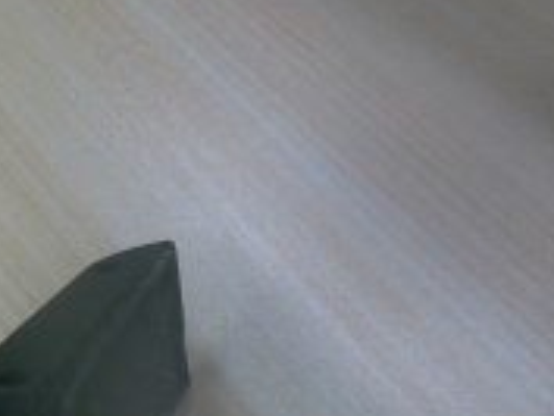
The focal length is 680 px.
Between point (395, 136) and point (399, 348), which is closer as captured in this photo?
point (399, 348)

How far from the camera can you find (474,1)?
0.138 m

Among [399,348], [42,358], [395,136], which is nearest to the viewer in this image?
[42,358]

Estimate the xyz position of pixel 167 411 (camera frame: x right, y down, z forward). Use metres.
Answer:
(-0.014, 0.028, 0.094)

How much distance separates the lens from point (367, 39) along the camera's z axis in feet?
0.448

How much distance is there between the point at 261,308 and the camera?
0.360 ft

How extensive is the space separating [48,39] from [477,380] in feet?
0.358

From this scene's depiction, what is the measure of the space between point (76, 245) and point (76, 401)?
58mm

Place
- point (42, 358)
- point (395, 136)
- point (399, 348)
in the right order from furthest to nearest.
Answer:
1. point (395, 136)
2. point (399, 348)
3. point (42, 358)

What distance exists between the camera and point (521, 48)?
12.9 centimetres

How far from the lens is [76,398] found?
0.066 m

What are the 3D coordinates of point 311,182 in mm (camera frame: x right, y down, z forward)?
(6, -4, 121)

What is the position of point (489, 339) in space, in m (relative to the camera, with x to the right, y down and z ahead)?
(0.033, 0.020, 0.100)

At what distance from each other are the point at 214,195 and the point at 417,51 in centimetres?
4.9

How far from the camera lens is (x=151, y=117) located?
0.439 ft

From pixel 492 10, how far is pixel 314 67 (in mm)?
39

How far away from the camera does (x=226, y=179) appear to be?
0.124 meters

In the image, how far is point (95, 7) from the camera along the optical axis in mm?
152

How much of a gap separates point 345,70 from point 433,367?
6.1cm

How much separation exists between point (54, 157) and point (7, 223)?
1.5 cm

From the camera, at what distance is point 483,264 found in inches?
4.22

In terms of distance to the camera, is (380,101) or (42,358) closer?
(42,358)

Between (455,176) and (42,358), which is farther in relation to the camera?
(455,176)
